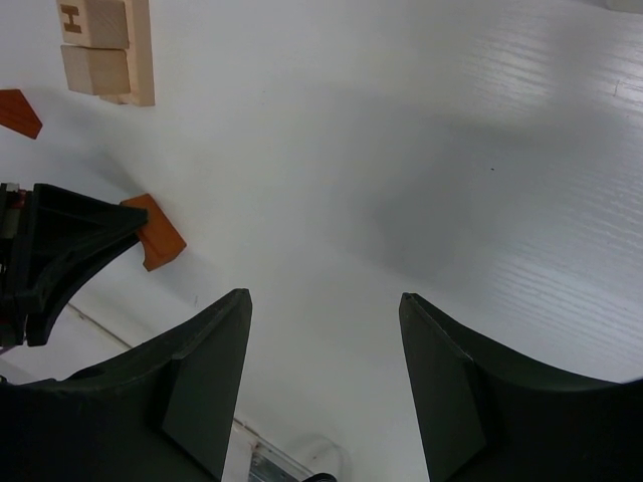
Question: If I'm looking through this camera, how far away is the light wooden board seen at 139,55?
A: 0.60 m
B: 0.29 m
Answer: B

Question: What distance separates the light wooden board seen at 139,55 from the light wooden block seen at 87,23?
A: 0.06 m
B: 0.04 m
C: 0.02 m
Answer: B

